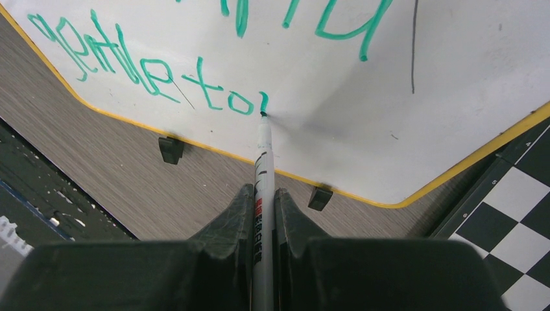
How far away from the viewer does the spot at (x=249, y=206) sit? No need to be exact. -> 11 cm
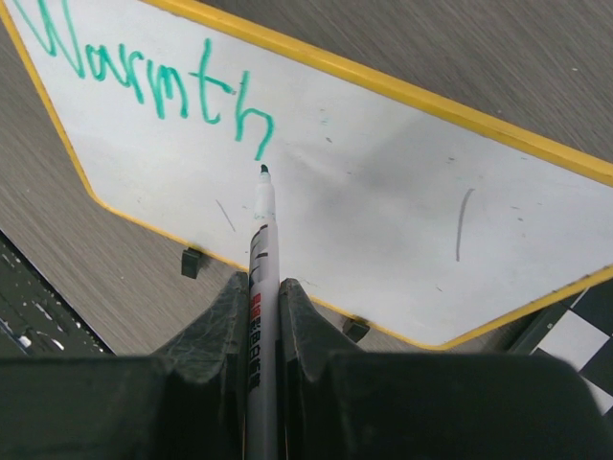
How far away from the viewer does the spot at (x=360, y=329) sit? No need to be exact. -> 33 cm
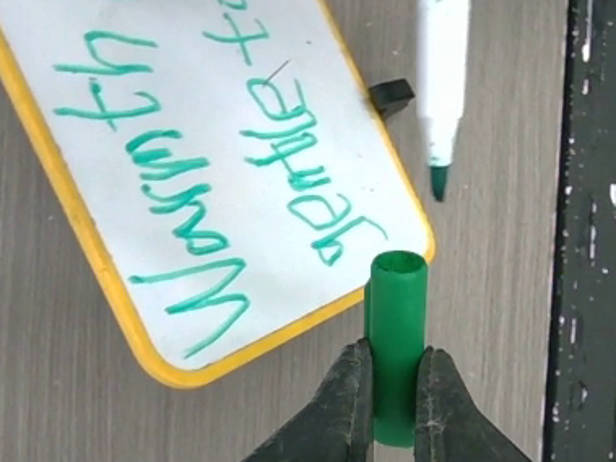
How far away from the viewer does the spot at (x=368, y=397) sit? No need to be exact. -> 11 cm
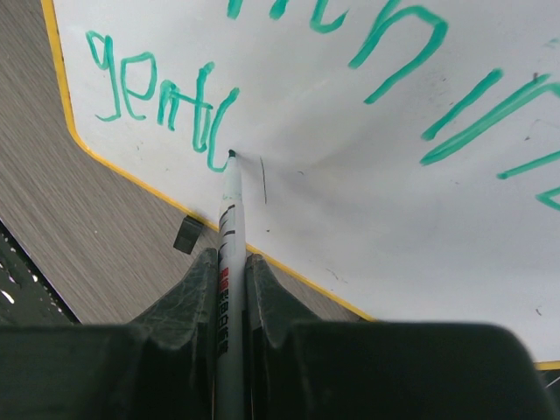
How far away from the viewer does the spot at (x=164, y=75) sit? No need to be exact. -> 16 cm
